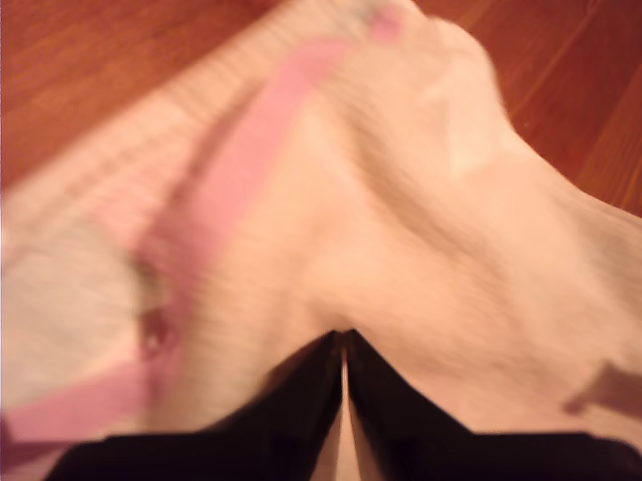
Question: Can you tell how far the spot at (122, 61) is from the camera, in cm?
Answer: 12.6 cm.

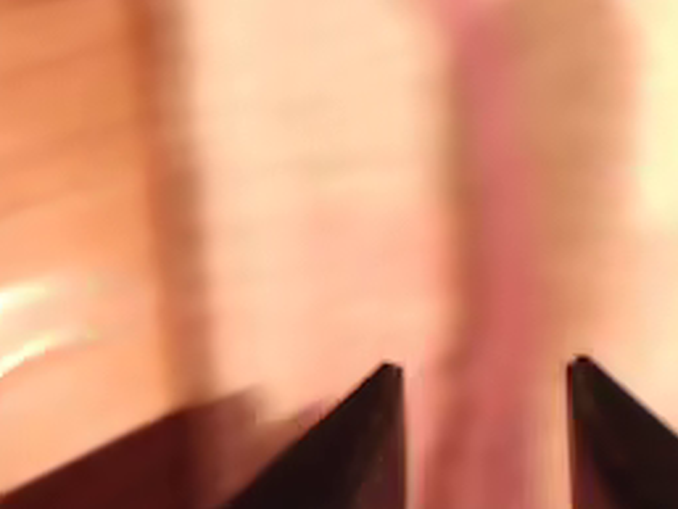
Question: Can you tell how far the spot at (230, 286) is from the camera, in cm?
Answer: 15.5 cm.

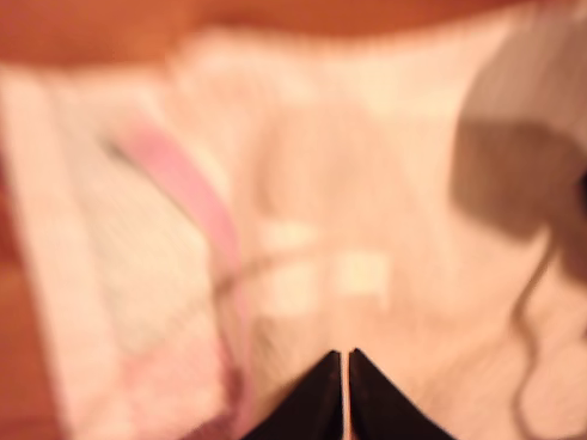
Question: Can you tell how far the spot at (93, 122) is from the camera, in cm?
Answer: 14.4 cm.

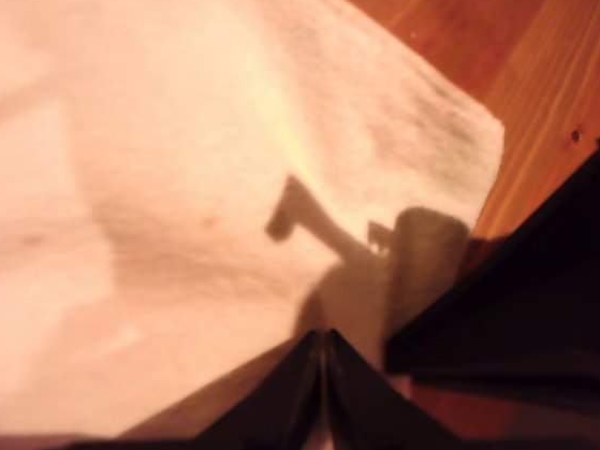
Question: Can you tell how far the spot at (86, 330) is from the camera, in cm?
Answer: 11.1 cm.

